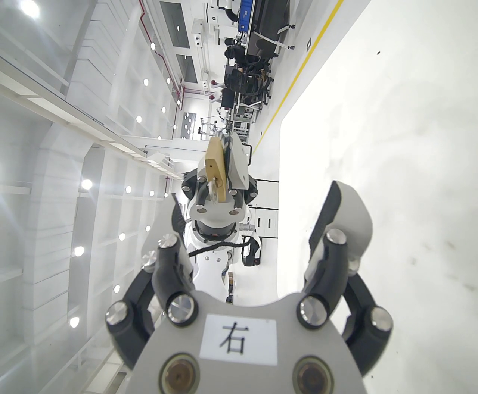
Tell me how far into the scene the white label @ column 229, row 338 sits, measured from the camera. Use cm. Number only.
5.1
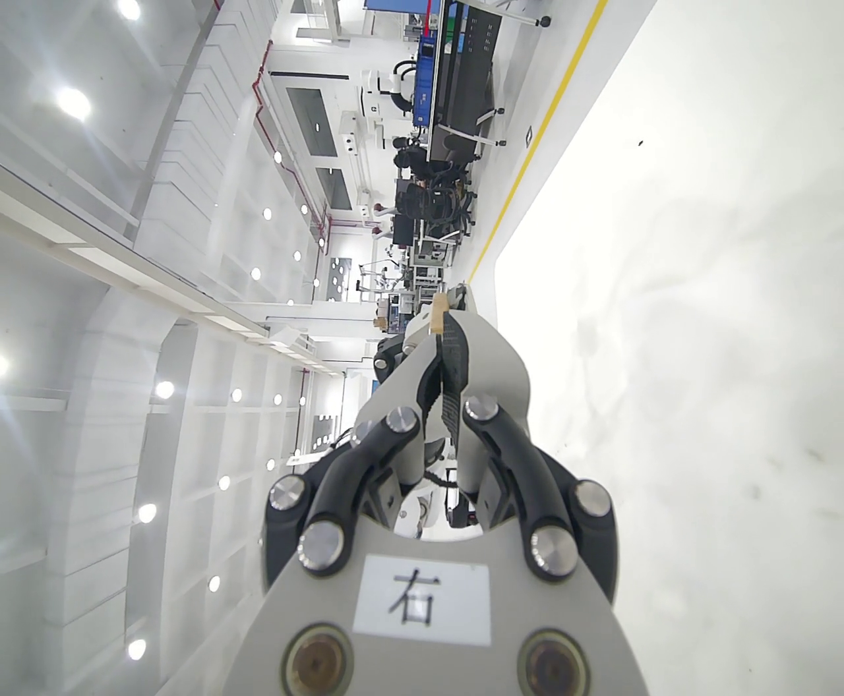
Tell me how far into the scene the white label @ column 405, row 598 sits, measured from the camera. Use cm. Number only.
5.1
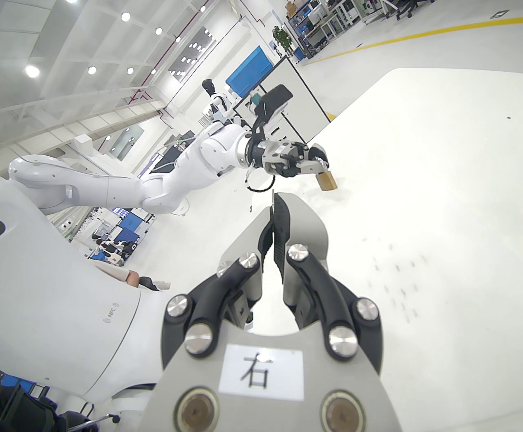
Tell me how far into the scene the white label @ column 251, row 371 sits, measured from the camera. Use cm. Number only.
5.2
